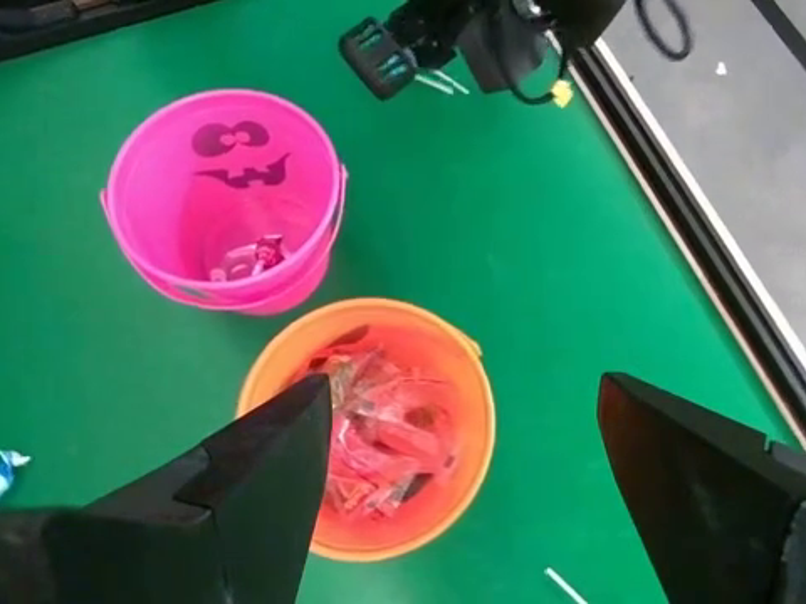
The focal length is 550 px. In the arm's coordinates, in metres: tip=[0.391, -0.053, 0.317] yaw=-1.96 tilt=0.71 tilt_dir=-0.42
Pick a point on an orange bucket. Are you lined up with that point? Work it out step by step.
Orange bucket: pixel (437, 349)
Going straight down, the gripper lands at: (427, 466)
Error right in the image ≈ 0.007 m
Error up in the image ≈ 0.071 m
Image right, in the arm's axes = (cos(yaw), sin(yaw)) = (cos(-1.96), sin(-1.96)) = (-0.379, -0.925)
Image up, in the arm's axes = (-sin(yaw), cos(yaw)) = (0.925, -0.379)
Move = error right × image right + error up × image up = 0.007 × (-0.379, -0.925) + 0.071 × (0.925, -0.379) = (0.063, -0.033) m
Target = tip + move = (0.391, -0.053) + (0.063, -0.033) = (0.454, -0.086) m
Length of the move = √(0.063² + (-0.033)²) = 0.071 m
Lined up (within 0.02 m)? 0.071 ≥ 0.02, so no
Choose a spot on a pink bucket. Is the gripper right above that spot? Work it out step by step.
Pink bucket: pixel (224, 193)
Going straight down, the gripper lands at: (427, 466)
Error right in the image ≈ -0.167 m
Error up in the image ≈ 0.218 m
Image right, in the arm's axes = (cos(yaw), sin(yaw)) = (cos(-1.96), sin(-1.96)) = (-0.379, -0.925)
Image up, in the arm's axes = (-sin(yaw), cos(yaw)) = (0.925, -0.379)
Move = error right × image right + error up × image up = -0.167 × (-0.379, -0.925) + 0.218 × (0.925, -0.379) = (0.265, 0.072) m
Target = tip + move = (0.391, -0.053) + (0.265, 0.072) = (0.656, 0.019) m
Length of the move = √(0.265² + 0.072²) = 0.275 m
Lined up (within 0.02 m)? 0.275 ≥ 0.02, so no
